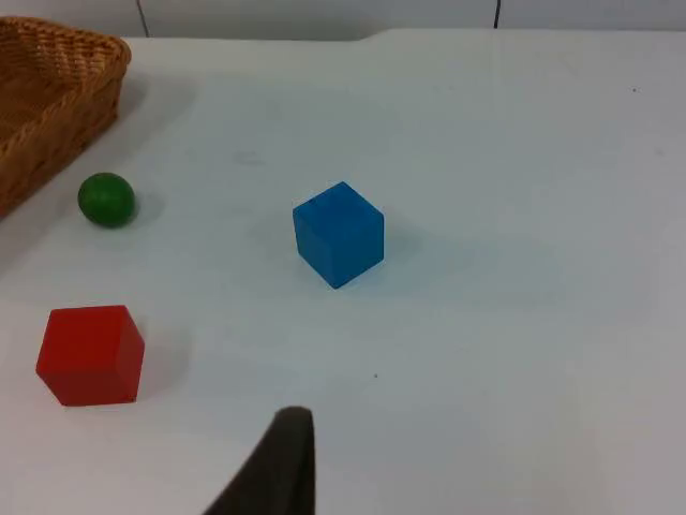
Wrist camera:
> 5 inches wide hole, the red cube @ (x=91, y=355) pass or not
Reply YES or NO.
YES
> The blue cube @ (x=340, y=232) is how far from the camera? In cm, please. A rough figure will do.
47 centimeters or so.
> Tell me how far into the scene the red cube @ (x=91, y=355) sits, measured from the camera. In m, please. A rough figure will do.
I'd estimate 0.41 meters.
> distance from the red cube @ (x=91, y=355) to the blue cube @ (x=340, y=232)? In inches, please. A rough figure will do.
It's about 7 inches.
